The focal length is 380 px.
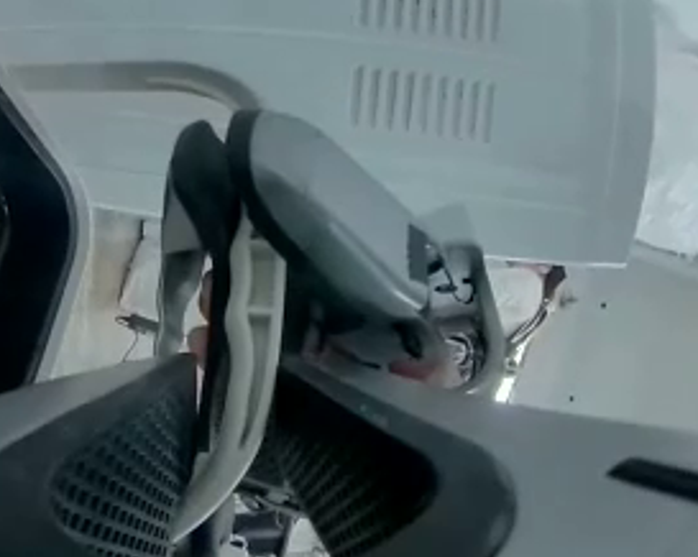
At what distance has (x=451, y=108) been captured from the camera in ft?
0.905

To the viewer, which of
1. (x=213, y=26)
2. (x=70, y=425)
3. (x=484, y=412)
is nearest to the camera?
(x=70, y=425)

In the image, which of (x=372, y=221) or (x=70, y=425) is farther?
(x=372, y=221)

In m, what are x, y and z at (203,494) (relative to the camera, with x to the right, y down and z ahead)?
(-0.038, 0.066, 0.107)

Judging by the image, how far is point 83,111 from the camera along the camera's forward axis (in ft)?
0.796

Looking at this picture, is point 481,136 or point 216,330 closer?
point 216,330

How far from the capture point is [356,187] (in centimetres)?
10.3

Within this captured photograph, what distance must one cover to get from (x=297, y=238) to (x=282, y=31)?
22.7 cm

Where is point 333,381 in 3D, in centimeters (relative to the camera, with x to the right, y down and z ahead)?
(-0.3, 2.6, 10.1)

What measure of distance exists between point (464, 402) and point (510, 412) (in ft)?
0.034

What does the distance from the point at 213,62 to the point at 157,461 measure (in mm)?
263

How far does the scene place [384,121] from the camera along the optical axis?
0.900ft

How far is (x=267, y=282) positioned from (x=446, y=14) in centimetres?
26.2

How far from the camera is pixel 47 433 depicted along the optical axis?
62 mm

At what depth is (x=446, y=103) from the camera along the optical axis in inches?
10.80

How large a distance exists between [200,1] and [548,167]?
0.304 meters

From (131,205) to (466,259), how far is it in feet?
0.834

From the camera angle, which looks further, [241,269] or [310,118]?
[310,118]

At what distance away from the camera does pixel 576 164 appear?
0.303 metres

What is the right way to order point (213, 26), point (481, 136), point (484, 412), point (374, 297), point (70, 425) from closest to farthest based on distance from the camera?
point (70, 425) → point (484, 412) → point (374, 297) → point (213, 26) → point (481, 136)

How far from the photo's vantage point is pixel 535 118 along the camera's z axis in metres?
0.286

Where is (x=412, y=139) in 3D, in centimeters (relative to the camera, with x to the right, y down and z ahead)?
(5.1, -10.1, 28.1)

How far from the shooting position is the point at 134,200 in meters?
0.278
